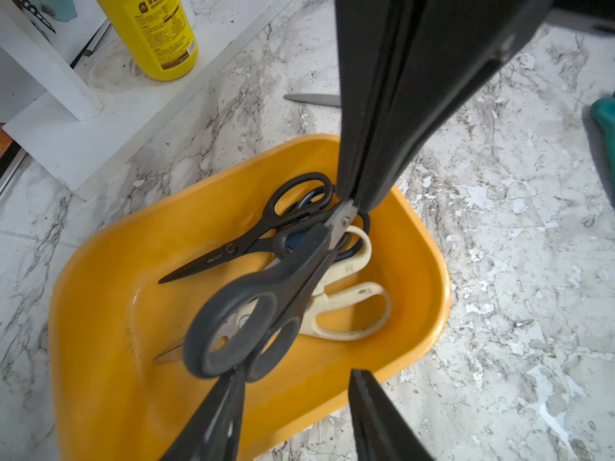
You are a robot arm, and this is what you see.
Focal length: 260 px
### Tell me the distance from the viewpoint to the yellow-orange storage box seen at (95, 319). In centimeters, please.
About 18.0 centimeters

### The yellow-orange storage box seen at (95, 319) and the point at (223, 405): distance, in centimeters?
About 16.9 centimeters

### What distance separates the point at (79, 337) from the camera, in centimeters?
About 16.4 centimeters

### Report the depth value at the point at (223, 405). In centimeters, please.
About 7.3 centimeters

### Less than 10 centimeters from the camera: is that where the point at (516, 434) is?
Nope

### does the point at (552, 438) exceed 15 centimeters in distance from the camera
Yep

